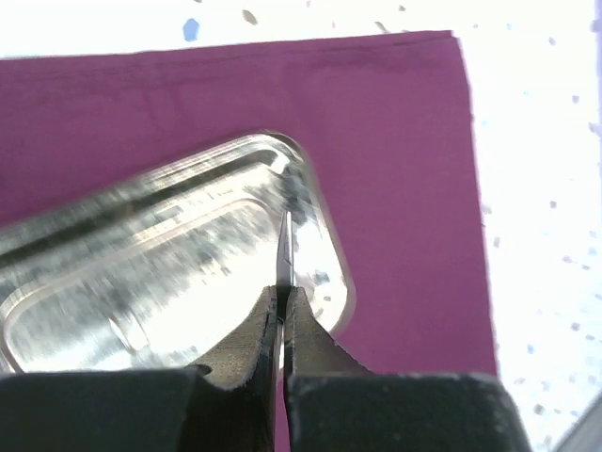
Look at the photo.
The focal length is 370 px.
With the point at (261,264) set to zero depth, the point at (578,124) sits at 235 millimetres.
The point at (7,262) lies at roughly 188 millimetres from the camera.
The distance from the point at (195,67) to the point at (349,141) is 128 millimetres.
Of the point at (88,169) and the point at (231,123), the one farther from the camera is the point at (231,123).
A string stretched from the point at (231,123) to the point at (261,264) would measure 99 millimetres.
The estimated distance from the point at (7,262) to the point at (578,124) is 634 millimetres.
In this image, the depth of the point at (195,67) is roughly 228 millimetres.
